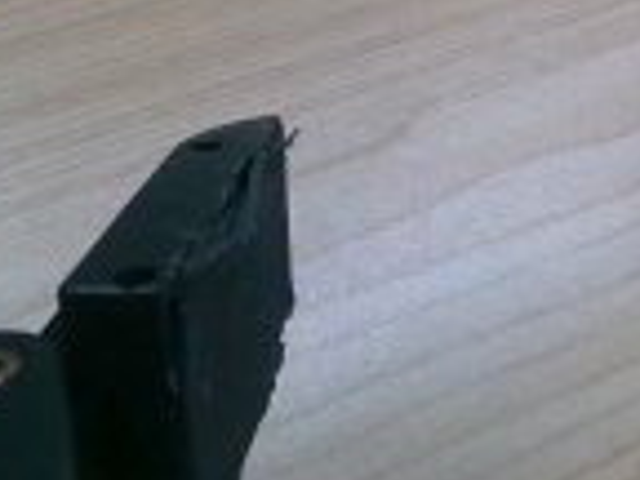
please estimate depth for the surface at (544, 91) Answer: Approximately 18.9 cm
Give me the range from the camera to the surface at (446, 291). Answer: Approximately 16.4 cm
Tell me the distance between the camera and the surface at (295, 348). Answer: Approximately 15.7 cm
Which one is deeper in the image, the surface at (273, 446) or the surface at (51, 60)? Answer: The surface at (51, 60)
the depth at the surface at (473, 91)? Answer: Approximately 18.7 cm
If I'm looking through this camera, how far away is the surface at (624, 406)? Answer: Approximately 15.7 cm
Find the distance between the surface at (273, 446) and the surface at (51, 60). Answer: Approximately 8.1 cm
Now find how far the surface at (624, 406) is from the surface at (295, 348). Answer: Approximately 5.4 cm
